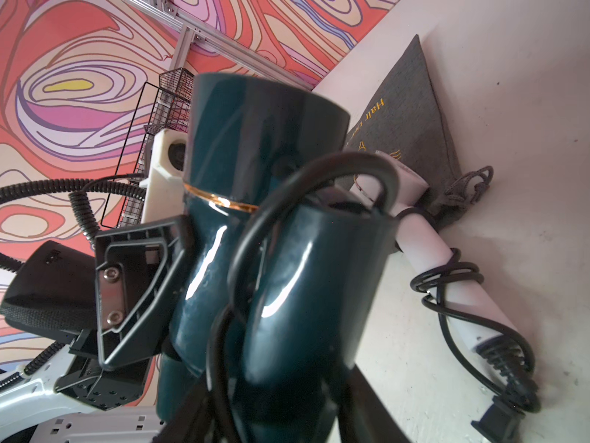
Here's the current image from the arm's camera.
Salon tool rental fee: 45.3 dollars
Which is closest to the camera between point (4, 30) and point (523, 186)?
Point (523, 186).
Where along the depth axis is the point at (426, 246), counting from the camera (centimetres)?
22.8 cm.
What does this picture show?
A robot's wrist camera looks at a dark teal hair dryer up close, with a grey pouch and a white corded device on a pale surface behind it.
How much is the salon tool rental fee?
45.3 dollars
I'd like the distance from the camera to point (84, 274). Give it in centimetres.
18.4 cm.
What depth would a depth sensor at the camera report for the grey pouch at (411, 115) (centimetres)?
32.9 cm.
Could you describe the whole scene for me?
A glossy dark teal hair dryer with a gold-coloured ring and a black cord is held close to the camera above a pale surface. Behind it lie a dark grey drawstring pouch and a white appliance with a black cord wrapped around it. On the left are robot parts and cables, a black wire basket and a backdrop of colourful swirling patterns.
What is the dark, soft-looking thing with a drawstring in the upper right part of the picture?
It is a dark grey fabric drawstring pouch with gold lettering.
